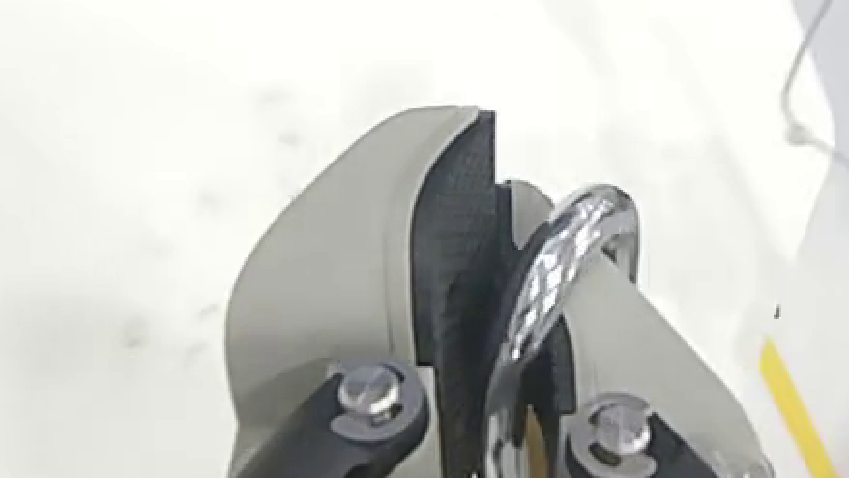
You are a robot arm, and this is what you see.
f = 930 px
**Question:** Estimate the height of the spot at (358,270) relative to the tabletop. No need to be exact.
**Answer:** Its height is 14 centimetres.

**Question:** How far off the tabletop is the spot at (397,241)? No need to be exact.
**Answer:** It's 15 centimetres up.

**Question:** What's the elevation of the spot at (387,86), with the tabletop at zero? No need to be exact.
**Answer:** It's 0 centimetres up.

